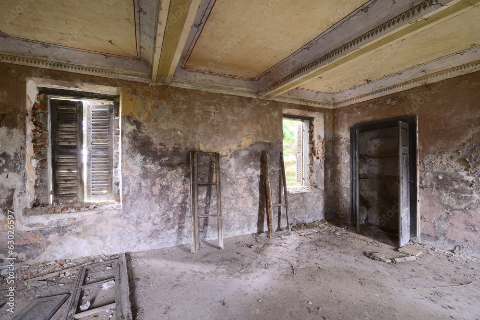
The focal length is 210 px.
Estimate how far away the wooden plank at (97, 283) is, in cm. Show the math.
Edge pixels: (80, 288), (114, 279)
True size ≈ 36.9 cm
Size in the image = √((114 − 80)² + (288 − 279)²) = 35 px
Depth = focal length × true size ÷ size in the image = 210 × 36.9 ÷ 35 = 221.4 cm
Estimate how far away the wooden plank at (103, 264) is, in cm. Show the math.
Edge pixels: (86, 267), (118, 259)
True size ≈ 41.5 cm
Size in the image = √((118 − 86)² + (267 − 259)²) = 33 px
Depth = focal length × true size ÷ size in the image = 210 × 41.5 ÷ 33 = 264.1 cm
